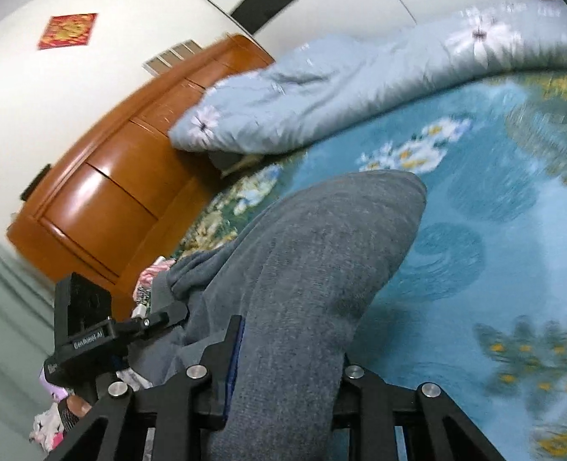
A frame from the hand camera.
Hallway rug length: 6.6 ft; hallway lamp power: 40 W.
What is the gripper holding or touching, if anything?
It is holding a piece of dark grey fabric.
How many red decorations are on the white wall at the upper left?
There is one red decoration on the wall.
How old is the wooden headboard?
The photo can't show how old the headboard is, so I can't tell.
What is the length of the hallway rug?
6.6 ft
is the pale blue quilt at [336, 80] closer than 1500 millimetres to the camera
Yes.
